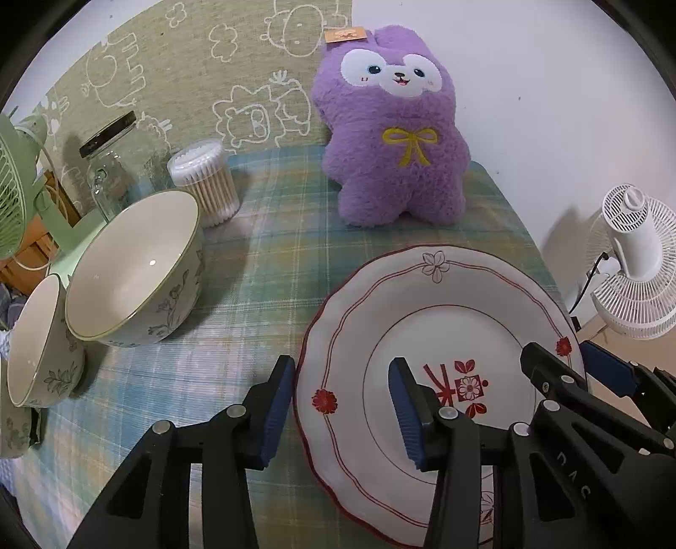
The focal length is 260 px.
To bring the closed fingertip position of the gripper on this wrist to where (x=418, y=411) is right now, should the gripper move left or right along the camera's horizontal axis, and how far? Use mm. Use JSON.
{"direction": "right", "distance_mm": 26}

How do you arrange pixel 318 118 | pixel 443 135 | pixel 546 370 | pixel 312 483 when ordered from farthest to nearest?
pixel 318 118
pixel 443 135
pixel 312 483
pixel 546 370

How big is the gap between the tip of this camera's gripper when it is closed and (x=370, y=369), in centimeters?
2.2

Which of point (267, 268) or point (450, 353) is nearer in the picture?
point (450, 353)

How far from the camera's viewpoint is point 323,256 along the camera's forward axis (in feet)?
0.656

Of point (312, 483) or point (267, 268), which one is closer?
point (312, 483)

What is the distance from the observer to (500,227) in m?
0.217

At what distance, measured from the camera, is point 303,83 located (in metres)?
0.224

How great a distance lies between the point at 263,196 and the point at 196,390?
0.648ft

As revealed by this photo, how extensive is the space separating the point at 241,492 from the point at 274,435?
0.105 feet

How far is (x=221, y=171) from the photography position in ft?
0.647

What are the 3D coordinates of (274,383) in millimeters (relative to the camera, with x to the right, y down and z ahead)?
(-26, 35, 94)

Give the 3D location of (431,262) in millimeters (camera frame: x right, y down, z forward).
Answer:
(56, -20, 154)

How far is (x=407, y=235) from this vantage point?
8.26 inches

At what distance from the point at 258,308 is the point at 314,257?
58 mm

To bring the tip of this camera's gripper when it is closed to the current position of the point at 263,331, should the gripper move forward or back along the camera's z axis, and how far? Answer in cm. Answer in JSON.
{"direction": "forward", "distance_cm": 3.6}

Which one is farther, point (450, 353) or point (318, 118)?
point (318, 118)

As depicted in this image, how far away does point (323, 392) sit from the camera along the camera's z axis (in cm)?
11.6

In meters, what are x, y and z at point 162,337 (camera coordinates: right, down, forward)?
(-0.114, 0.028, 0.136)

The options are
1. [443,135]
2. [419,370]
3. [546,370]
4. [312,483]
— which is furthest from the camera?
[443,135]

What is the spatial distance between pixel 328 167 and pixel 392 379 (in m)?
0.179

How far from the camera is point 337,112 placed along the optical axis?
0.178m

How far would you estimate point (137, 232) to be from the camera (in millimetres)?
156

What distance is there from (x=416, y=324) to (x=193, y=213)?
0.506 ft

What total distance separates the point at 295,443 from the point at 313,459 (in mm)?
37

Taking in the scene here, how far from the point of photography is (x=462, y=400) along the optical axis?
0.428 ft

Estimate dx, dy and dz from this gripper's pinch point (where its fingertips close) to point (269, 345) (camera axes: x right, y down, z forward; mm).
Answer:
(-46, -2, 31)
